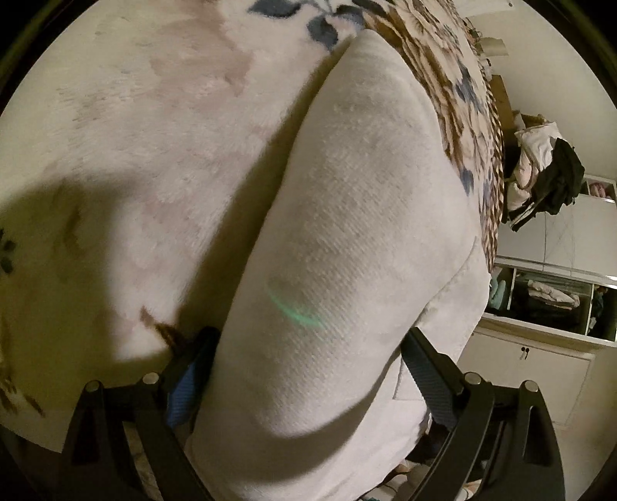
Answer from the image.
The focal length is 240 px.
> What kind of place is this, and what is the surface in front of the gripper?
It looks like a bedroom or similar room with clothes storage, and the surface is a soft blanket with a floral pattern.
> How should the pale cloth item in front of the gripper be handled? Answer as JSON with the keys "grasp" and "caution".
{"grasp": "pinch a fold or edge of the fabric between the fingers", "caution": "lift slowly and avoid catching the blanket underneath"}
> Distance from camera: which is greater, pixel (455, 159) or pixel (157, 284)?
pixel (455, 159)
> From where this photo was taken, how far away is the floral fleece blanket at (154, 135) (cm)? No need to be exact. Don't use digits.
six centimetres
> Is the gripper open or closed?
It is open.
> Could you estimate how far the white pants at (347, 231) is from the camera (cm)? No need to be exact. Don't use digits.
seven centimetres
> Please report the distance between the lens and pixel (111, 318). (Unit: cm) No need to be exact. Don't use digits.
seven centimetres
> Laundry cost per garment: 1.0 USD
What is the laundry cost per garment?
1.0 USD
